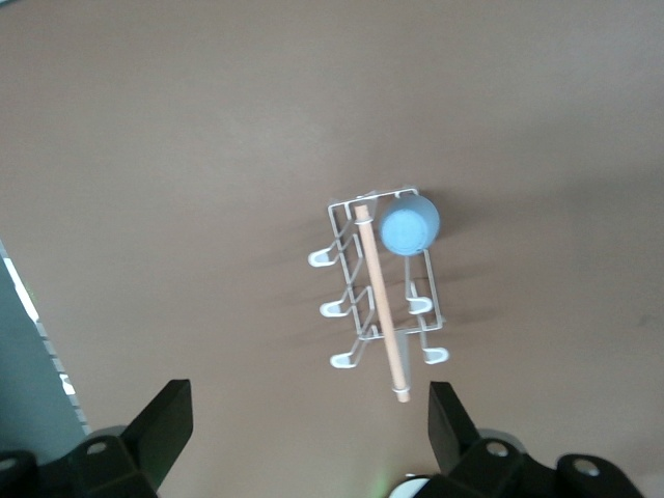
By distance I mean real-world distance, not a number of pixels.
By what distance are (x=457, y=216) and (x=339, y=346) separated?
0.951ft

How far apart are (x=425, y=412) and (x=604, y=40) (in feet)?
2.006

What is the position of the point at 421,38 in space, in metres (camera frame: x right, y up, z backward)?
(0.117, 0.290, -0.540)

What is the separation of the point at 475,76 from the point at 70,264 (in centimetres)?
74.2

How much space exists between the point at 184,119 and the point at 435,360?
508mm

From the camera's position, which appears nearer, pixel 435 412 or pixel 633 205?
pixel 435 412

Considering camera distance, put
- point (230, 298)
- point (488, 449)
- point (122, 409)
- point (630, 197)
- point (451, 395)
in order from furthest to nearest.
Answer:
point (122, 409), point (230, 298), point (630, 197), point (451, 395), point (488, 449)

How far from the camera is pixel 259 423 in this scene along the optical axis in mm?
760

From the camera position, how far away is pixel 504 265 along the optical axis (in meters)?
0.609

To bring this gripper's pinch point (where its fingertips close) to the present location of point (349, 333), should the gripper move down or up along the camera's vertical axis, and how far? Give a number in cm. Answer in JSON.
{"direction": "down", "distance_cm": 7.3}

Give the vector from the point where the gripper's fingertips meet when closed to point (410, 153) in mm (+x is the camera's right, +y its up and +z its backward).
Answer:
(119, 208, -420)

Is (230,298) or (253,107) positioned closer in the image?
(253,107)

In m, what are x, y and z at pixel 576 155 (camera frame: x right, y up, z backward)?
(0.334, 0.136, -0.552)

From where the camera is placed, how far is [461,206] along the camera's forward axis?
0.595 m

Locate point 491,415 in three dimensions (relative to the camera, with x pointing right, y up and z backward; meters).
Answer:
(0.267, -0.277, -0.684)

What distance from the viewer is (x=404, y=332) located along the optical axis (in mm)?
656

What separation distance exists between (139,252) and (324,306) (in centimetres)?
38.4

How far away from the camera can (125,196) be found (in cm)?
67.0

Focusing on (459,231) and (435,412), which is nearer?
(435,412)

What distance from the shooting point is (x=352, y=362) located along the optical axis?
52.6 cm

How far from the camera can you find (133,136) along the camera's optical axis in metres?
0.640

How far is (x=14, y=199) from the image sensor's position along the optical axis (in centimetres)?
70.2

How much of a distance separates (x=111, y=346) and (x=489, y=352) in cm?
68.5

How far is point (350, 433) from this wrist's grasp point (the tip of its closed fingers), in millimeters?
633

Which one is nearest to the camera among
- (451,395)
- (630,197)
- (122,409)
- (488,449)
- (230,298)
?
(488,449)

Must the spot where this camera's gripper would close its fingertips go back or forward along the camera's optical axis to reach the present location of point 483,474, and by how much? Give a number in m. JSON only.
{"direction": "back", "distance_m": 0.070}

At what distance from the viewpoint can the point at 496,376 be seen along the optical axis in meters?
0.662
